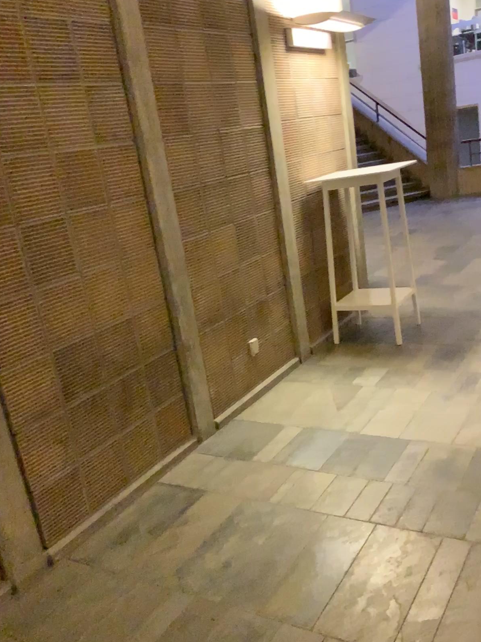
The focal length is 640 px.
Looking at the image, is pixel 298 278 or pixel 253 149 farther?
pixel 298 278

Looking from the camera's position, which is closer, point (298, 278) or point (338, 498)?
point (338, 498)

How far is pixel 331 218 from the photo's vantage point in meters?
4.91

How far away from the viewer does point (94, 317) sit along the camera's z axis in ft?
9.16

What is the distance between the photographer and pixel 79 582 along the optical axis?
2.40 m

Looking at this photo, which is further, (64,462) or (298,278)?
(298,278)

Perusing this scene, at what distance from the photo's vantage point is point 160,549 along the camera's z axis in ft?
8.29

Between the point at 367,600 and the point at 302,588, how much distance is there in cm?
23

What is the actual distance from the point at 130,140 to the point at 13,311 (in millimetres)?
1031

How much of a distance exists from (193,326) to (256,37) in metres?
1.86

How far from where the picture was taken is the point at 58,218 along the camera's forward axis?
2.61 m

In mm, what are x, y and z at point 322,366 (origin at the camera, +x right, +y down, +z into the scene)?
(546, 299, 4240)

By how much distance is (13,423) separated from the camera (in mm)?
2417

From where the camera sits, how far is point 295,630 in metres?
1.99

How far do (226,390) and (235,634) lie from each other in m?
1.80

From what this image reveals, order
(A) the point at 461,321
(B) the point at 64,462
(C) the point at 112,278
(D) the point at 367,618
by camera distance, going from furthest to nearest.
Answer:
1. (A) the point at 461,321
2. (C) the point at 112,278
3. (B) the point at 64,462
4. (D) the point at 367,618

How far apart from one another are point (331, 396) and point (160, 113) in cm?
182

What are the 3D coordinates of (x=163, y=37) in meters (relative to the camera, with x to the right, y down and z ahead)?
(-0.38, -1.38, 3.16)

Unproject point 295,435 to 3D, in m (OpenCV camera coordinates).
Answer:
(0.29, 0.60, 3.34)

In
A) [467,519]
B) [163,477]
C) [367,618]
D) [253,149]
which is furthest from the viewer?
[253,149]

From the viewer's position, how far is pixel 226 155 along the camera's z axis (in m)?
3.67

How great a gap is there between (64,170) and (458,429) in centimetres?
216

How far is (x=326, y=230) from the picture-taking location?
4775mm
